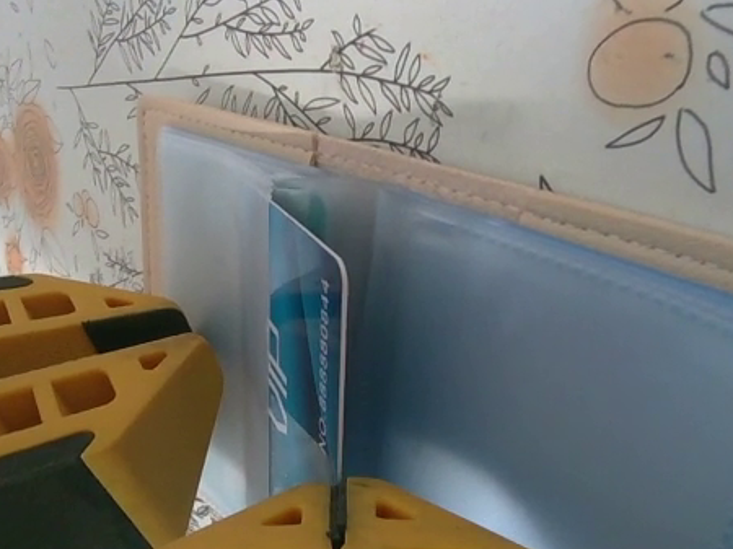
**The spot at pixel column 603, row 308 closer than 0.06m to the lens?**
No

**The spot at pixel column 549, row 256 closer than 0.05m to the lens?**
No

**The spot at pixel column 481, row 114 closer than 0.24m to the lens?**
Yes

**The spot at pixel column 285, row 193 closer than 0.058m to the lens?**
No

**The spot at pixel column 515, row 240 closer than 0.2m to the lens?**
Yes

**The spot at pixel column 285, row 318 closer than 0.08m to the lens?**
No

